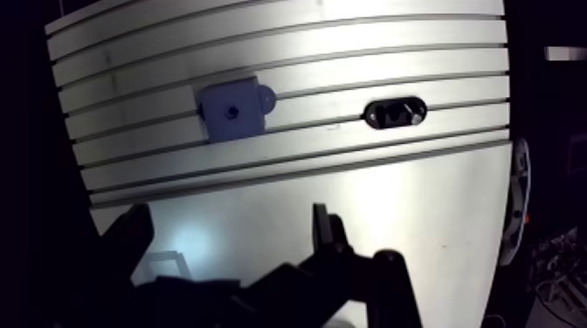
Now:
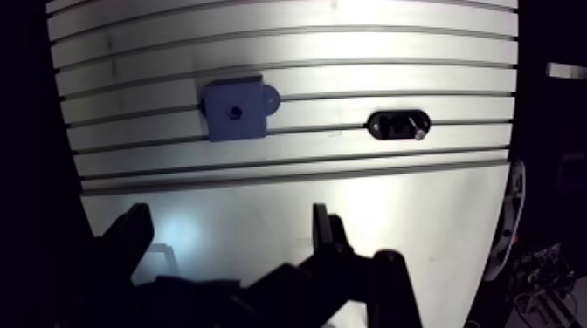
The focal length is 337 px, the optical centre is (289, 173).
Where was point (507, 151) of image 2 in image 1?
[507, 130]
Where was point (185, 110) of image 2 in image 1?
[185, 116]
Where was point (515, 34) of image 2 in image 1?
[502, 13]
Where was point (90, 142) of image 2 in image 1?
[96, 156]
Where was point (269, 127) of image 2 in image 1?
[267, 126]
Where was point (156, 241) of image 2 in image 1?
[167, 248]
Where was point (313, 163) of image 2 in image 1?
[314, 158]
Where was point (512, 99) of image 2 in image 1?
[506, 77]
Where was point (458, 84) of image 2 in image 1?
[450, 67]
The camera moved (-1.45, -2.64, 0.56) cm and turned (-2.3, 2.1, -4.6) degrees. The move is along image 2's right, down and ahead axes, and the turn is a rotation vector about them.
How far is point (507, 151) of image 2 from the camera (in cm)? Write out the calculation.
Match in image 1: (507, 130)
Lens distortion: too large to triangulate
Estimated depth ≈ 52.7 cm
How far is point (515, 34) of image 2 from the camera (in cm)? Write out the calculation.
Match in image 1: (502, 13)
Lens distortion: too large to triangulate
Estimated depth ≈ 44.3 cm
